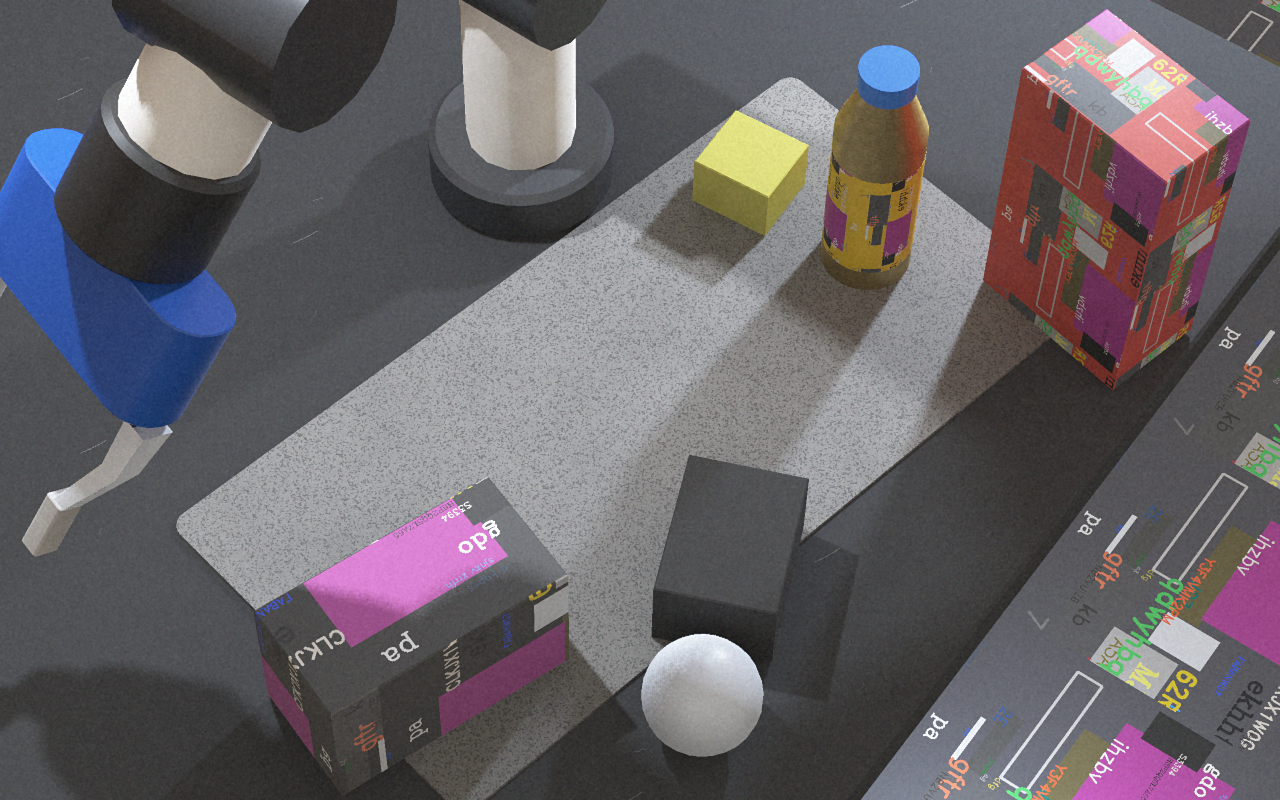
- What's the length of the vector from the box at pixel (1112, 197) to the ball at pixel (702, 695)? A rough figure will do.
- ~0.3 m
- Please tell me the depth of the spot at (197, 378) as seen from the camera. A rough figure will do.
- About 1.2 m from the camera.
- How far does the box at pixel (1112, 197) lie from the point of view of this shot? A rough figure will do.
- It's 1.4 m away.
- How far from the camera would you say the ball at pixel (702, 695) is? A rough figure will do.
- I'd say 1.3 m.
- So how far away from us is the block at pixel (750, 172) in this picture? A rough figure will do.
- Maybe 1.5 m.
